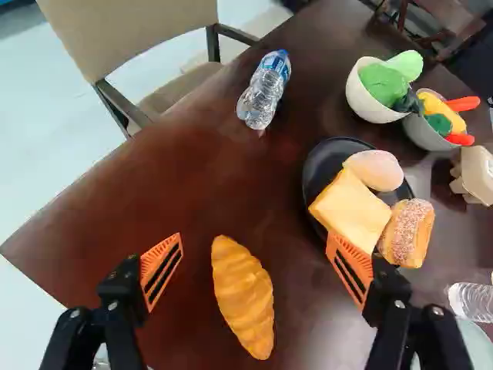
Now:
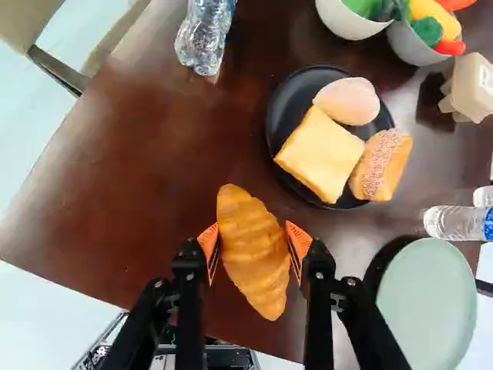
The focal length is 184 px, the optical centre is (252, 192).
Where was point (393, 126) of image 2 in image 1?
[413, 197]
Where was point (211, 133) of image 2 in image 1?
[251, 176]
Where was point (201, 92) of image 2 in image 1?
[248, 141]
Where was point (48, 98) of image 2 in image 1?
[88, 124]
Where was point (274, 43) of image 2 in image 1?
[311, 115]
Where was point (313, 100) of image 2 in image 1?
[344, 164]
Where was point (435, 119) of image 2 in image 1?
[447, 198]
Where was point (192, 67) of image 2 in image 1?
[245, 121]
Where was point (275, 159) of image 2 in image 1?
[309, 208]
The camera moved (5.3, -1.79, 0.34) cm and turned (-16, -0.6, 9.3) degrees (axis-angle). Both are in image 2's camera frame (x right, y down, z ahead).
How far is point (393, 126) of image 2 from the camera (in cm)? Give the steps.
Match in image 1: (413, 197)
Lens distortion: small
Corrected for the turn = (413, 197) rotated by (16, 0.6, -9.3) degrees = (419, 116)
Disparity in x = 419 − 393 = 26 px
Pixels from centre = 419 − 252 = 167 px
Depth = (focal length × move right − pixels from centre × move ahead) / disparity = (184 × 5.3 − 167 × 0.34) / 26 = (975.2 − 56.78) / 26 = 918.42 / 26 = 35.3 cm
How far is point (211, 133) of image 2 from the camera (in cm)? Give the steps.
Match in image 1: (251, 176)
Lens distortion: small
Corrected for the turn = (251, 176) rotated by (16, 0.6, -9.3) degrees = (246, 122)
Disparity in x = 246 − 211 = 35 px
Pixels from centre = 246 − 252 = -6 px
Depth = (focal length × move right − pixels from centre × move ahead) / disparity = (184 × 5.3 − (-6) × 0.34) / 35 = (975.2 − (-2.04)) / 35 = 977.24 / 35 = 27.9 cm
